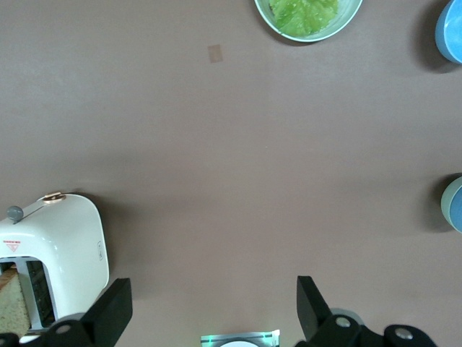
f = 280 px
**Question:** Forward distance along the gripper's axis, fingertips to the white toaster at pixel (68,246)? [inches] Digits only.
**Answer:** 11.7

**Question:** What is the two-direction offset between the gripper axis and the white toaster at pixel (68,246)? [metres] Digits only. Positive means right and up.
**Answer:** (-0.267, -0.081)

